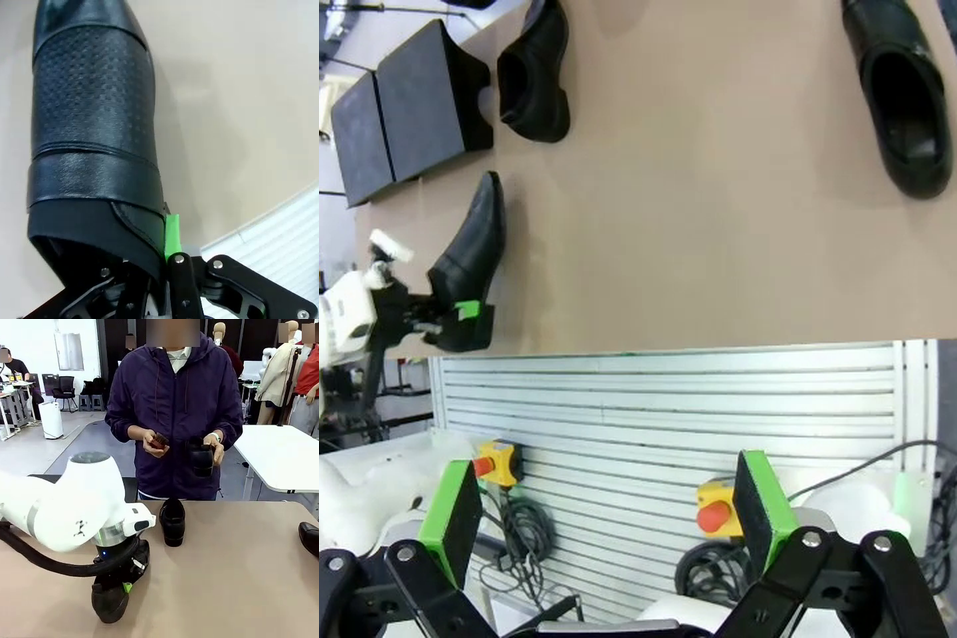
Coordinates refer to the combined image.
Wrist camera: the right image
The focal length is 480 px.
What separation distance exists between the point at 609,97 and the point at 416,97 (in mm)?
358

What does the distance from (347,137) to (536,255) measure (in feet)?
1.879

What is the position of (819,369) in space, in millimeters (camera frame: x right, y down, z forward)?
(245, 68, 619)

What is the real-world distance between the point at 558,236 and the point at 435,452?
0.594 meters

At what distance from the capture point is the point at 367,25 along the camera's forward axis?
2731 millimetres

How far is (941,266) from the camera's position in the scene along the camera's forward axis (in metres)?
0.413

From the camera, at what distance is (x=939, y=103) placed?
33.6cm

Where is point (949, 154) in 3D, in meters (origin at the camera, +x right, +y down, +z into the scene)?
(0.275, -0.143, 0.345)

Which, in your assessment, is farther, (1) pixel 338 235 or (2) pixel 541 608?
(1) pixel 338 235

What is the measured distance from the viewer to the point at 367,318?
1.581ft

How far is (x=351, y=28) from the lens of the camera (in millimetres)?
2893

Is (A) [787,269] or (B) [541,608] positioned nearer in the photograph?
(A) [787,269]

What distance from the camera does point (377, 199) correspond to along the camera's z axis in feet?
3.113

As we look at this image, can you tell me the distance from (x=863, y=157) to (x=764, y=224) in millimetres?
133

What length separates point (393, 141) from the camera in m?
0.766

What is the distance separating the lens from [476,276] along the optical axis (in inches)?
26.38

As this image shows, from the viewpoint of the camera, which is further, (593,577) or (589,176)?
(593,577)
